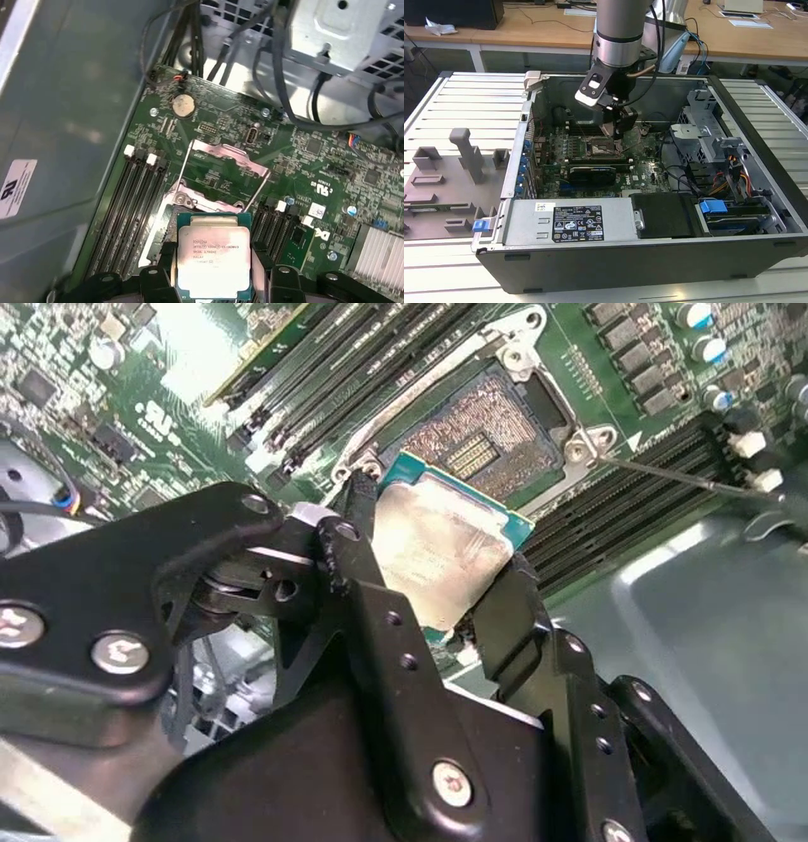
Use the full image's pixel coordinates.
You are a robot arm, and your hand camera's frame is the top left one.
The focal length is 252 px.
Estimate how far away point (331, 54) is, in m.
0.145
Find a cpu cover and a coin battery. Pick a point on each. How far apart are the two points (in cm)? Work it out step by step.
Cpu cover: at (231, 156), depth ≈ 22.5 cm
Coin battery: at (182, 105), depth ≈ 22.3 cm
Difference in the image plane ≈ 6.3 cm
Depth difference = 22.5 - 22.3 = 0.2 cm
Straight-line distance = sqrt(difference in the image plane^2 + depth difference^2) = sqrt(6.3^2 + 0.2^2) = 6.3 cm
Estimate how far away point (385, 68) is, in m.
0.217
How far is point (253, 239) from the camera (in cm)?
22.0
